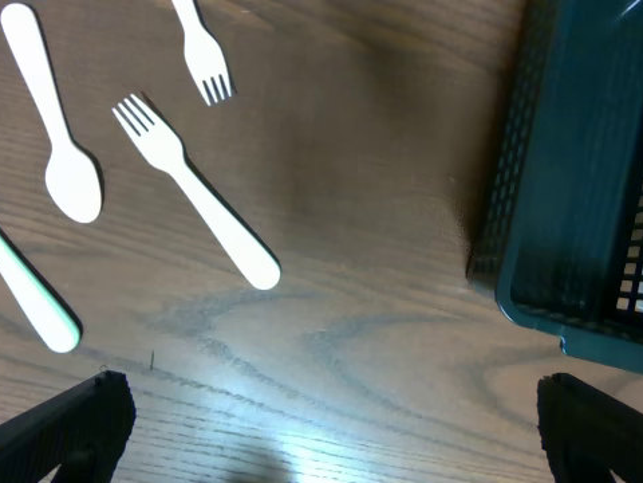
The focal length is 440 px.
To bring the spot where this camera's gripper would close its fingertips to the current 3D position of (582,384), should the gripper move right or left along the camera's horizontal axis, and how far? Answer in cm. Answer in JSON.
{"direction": "right", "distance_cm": 4.9}

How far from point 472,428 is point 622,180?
212 millimetres

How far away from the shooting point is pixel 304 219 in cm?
30.8

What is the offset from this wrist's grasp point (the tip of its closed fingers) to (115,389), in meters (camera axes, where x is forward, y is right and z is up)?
(0.003, -0.047, 0.000)

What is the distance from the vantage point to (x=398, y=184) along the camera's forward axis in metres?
0.313

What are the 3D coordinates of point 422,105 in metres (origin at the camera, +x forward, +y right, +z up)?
(0.317, 0.074, 0.099)

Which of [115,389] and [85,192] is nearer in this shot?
[115,389]

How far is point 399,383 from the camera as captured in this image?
30.5 cm

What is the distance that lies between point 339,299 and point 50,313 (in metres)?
0.196

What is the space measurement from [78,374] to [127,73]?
212 mm

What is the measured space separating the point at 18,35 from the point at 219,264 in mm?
214

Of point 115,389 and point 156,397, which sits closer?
point 115,389

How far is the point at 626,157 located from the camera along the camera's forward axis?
1.039ft

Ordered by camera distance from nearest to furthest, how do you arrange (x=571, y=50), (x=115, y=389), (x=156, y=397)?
(x=115, y=389) → (x=156, y=397) → (x=571, y=50)

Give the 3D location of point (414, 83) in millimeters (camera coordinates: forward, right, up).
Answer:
(318, 68, 115)

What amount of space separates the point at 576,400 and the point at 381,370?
23.4 cm

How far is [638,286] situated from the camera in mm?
284

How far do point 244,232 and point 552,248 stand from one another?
0.724ft

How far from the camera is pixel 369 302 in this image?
0.307 m

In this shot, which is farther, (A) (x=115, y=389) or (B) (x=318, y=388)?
(B) (x=318, y=388)

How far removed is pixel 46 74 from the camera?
30.5 cm

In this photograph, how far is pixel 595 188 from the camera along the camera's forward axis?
314mm

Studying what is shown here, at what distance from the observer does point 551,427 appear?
8.8 cm

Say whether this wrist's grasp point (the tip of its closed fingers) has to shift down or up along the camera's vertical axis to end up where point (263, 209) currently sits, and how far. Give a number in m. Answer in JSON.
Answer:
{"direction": "up", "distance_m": 0.056}

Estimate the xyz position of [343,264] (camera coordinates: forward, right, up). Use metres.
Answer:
(0.308, 0.016, -0.017)

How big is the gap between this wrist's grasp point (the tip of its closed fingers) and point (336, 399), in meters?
0.221

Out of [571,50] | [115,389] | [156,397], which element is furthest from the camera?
[571,50]
